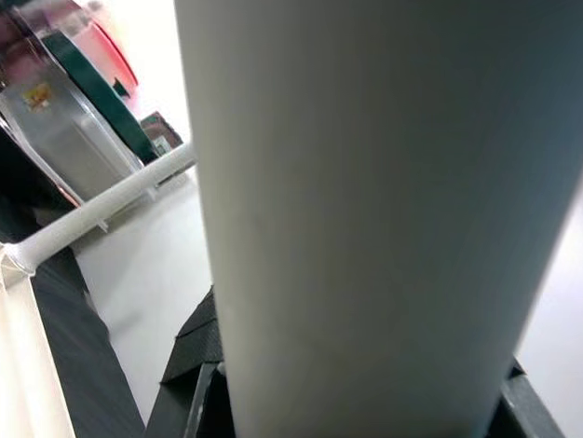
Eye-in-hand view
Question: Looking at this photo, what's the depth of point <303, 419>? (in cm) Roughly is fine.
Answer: 6 cm

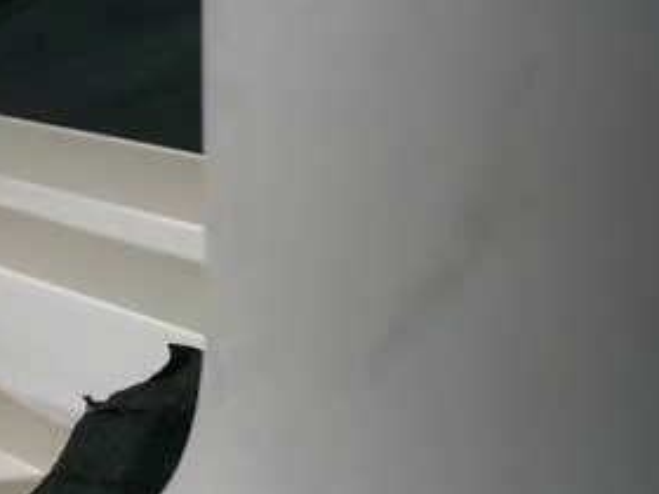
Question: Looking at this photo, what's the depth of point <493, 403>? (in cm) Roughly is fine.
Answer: 5 cm

